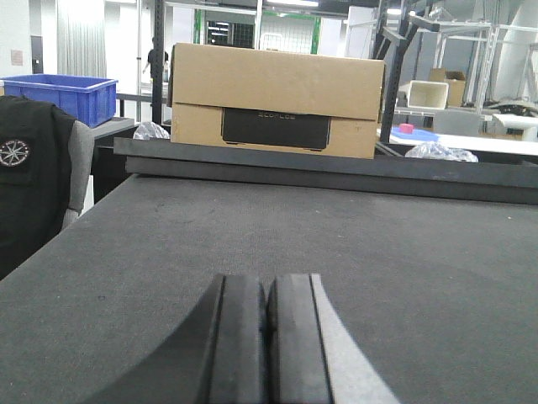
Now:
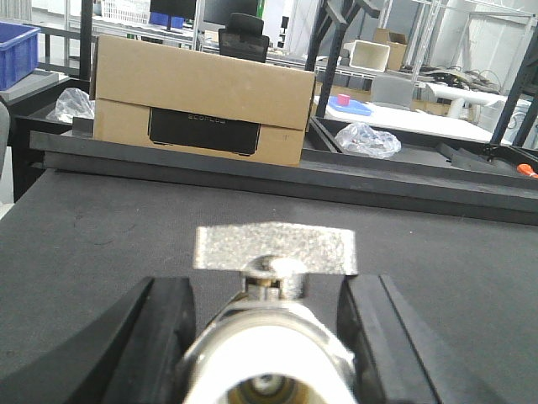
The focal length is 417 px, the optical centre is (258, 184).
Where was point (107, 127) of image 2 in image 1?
[183, 131]
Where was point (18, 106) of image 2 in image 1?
[100, 141]
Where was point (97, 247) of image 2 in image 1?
[179, 225]
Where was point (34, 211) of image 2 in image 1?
[118, 201]
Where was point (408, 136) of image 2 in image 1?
[483, 155]
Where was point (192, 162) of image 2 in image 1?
[265, 160]
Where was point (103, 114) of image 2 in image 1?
[179, 118]
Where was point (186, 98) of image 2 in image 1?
[255, 96]
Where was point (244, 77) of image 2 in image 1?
[311, 70]
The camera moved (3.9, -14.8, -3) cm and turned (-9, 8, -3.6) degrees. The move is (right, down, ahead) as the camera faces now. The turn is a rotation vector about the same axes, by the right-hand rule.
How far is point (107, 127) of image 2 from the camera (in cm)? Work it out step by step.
Same point in image 1: (183, 131)
Lens distortion: small
With the camera's turn undone = (183, 131) rotated by (9, -8, 3.6) degrees = (123, 52)
Parallax in y = 52 - 127 = -75 px
Pixels from centre = 52 - 184 = -132 px
Depth = (focal length * move down - pixels from centre * move ahead) / parallax = (417 * (-14.8) - (-132) * (-3)) / (-75) = (-6171.6 - 396) / (-75) = -6567.6 / (-75) = 87.6 cm
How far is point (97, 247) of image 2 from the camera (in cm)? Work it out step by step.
Same point in image 1: (179, 225)
Lens distortion: small
With the camera's turn undone = (179, 225) rotated by (9, -8, 3.6) degrees = (116, 152)
Parallax in y = 152 - 247 = -95 px
Pixels from centre = 152 - 184 = -32 px
Depth = (focal length * move down - pixels from centre * move ahead) / parallax = (417 * (-14.8) - (-32) * (-3)) / (-95) = (-6171.6 - 96) / (-95) = -6267.6 / (-95) = 66.0 cm
